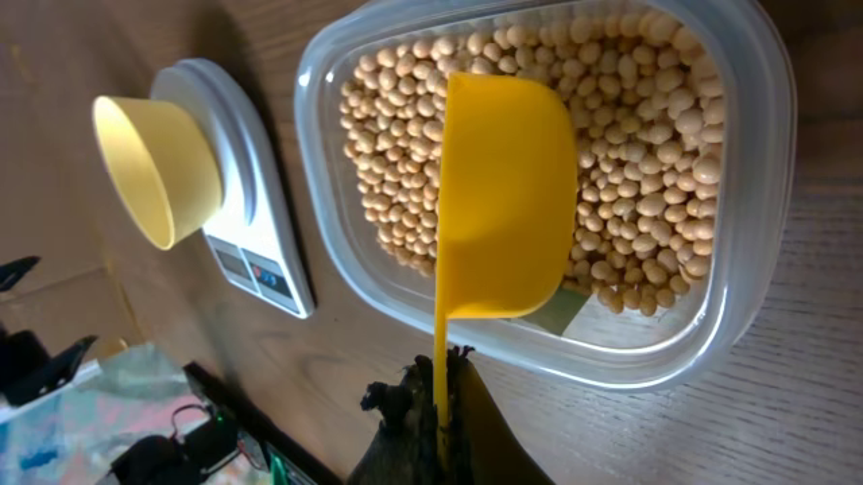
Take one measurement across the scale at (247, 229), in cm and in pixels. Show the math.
Physical size ≈ 21.9 cm
Edges: (187, 60), (284, 308)
Apparent size = √((284 − 187)² + (308 − 60)²) = 266 px
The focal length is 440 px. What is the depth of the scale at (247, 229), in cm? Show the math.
Depth = focal length × physical size / apparent size = 440 × 21.9 / 266 = 36.2 cm
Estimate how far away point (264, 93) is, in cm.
32.2
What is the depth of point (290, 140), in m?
0.323
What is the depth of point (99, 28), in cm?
49.6
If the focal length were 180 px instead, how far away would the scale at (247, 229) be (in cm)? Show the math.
Depth = focal length × physical size / apparent size = 180 × 21.9 / 266 = 14.8 cm
